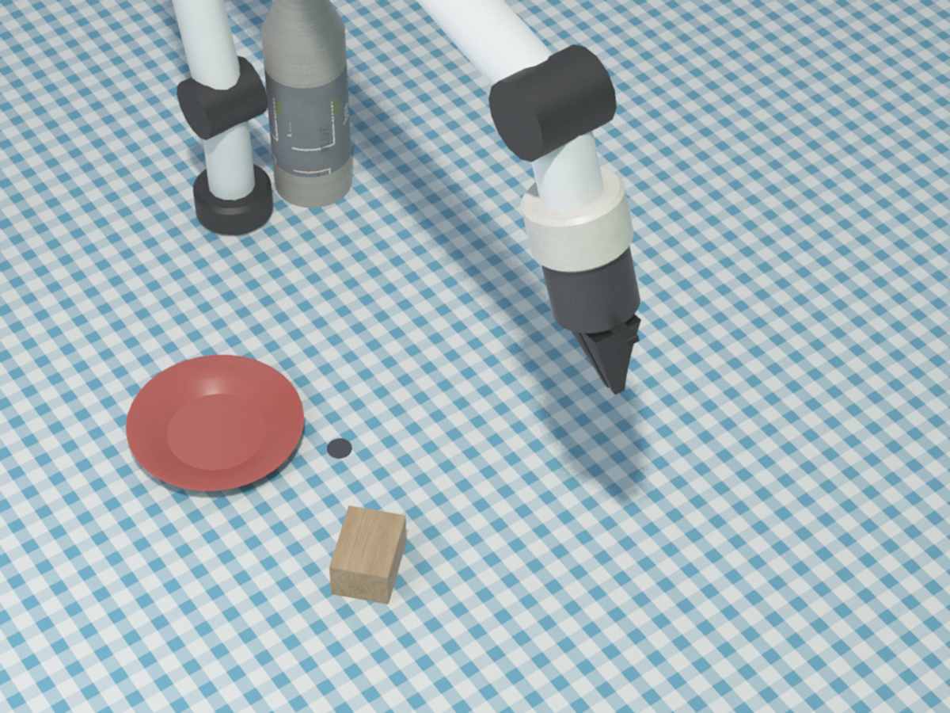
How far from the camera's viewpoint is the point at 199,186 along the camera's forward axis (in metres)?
1.860

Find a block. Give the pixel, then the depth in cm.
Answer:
[368,554], 157.5 cm

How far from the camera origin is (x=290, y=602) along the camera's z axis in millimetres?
1588

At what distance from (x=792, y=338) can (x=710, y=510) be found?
0.708 ft

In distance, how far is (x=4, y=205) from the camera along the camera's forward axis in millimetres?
1890

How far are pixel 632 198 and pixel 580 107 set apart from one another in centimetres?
65.4

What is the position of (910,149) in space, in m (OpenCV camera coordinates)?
(0.434, -0.206, 1.959)

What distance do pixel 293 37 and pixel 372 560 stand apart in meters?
0.486

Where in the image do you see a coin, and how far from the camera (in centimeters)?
[339, 448], 169.2 centimeters

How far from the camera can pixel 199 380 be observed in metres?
1.731

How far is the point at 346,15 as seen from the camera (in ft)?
6.854

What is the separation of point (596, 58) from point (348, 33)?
0.841 m

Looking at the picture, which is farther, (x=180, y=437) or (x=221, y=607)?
(x=180, y=437)

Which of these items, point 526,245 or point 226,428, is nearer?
point 226,428

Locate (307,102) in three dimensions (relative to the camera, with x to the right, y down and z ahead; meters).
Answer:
(-0.153, -0.231, 1.794)

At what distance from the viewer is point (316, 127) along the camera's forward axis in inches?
71.59

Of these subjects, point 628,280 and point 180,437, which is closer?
point 628,280

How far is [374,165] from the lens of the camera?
1934mm

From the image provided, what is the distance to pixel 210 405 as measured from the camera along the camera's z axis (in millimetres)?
1721
